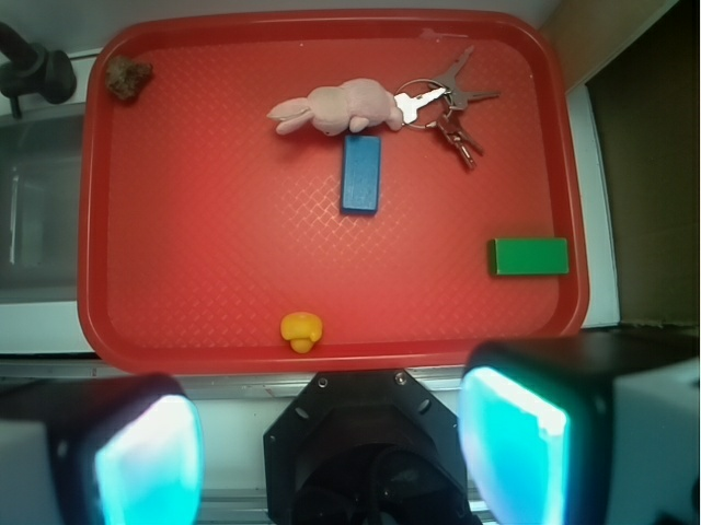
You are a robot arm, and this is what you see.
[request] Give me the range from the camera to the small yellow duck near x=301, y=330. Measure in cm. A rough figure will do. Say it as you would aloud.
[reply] twenty-seven centimetres
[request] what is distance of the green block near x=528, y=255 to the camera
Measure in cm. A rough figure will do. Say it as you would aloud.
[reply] twenty-eight centimetres
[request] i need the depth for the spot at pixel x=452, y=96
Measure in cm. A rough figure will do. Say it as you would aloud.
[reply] thirty centimetres
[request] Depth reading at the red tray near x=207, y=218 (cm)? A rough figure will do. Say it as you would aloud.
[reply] thirty centimetres
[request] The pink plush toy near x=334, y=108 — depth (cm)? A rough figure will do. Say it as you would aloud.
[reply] twenty-seven centimetres
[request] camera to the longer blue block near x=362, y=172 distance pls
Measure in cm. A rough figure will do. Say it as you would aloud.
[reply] twenty-nine centimetres
